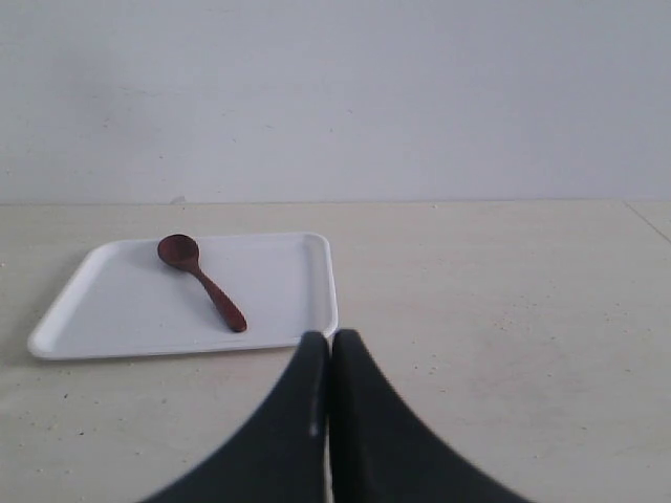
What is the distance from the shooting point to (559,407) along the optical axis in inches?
14.82

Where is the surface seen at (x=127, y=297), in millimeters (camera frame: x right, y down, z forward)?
(-201, 65, 506)

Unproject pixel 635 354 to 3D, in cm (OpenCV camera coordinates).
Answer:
(24.6, 10.1, 42.5)

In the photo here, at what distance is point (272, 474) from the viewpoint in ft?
0.212

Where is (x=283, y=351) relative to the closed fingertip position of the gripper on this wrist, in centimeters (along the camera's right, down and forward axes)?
(-4.1, 7.0, 31.2)

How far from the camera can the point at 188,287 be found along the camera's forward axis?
517mm

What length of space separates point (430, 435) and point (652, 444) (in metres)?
0.352

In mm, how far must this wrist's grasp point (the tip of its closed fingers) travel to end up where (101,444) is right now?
304

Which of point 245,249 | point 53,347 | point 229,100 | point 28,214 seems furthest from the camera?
point 28,214

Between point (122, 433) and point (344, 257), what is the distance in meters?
0.284

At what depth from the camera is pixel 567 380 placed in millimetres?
399

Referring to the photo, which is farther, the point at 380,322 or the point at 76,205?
the point at 76,205

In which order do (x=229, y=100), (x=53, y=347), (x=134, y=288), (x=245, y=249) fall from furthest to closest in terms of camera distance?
1. (x=229, y=100)
2. (x=245, y=249)
3. (x=134, y=288)
4. (x=53, y=347)

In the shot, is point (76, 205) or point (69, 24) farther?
point (76, 205)

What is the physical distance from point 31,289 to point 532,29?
60.3cm

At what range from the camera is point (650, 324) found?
459 millimetres

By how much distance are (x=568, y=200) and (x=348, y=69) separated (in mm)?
339

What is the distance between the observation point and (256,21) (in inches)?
23.19

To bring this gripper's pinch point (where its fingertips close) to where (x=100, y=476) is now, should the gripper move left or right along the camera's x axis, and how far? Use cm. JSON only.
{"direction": "left", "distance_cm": 14.8}

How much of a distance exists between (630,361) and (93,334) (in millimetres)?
449

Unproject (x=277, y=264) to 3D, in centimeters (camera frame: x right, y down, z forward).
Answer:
(-6.0, 3.7, 55.5)

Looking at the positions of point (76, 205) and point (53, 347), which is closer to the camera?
point (53, 347)

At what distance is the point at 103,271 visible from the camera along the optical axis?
0.547m

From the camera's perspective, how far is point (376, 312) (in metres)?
0.478

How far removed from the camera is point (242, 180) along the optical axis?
0.685 metres

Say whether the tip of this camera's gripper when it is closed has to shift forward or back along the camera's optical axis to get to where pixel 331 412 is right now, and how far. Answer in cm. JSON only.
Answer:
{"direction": "back", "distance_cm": 2.0}

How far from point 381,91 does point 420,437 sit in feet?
1.930
